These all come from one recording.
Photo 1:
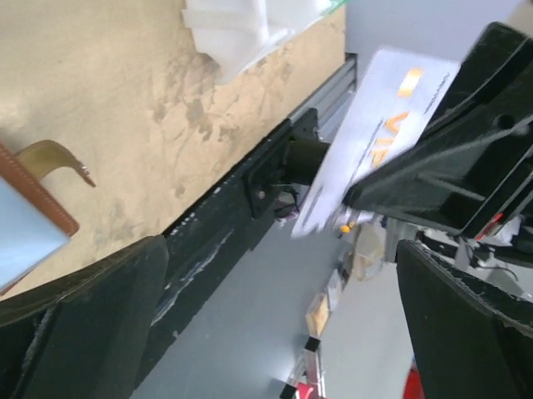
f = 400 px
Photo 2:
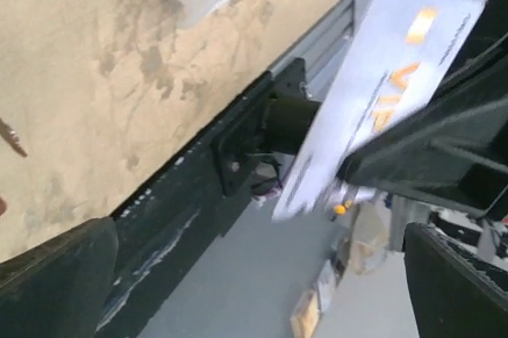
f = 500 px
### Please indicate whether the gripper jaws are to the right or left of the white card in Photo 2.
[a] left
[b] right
[a] left

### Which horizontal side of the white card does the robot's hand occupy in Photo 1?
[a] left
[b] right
[a] left

